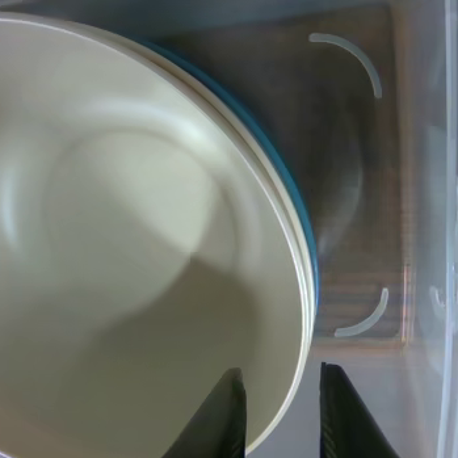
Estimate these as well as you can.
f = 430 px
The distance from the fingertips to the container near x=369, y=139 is thirteen centimetres.
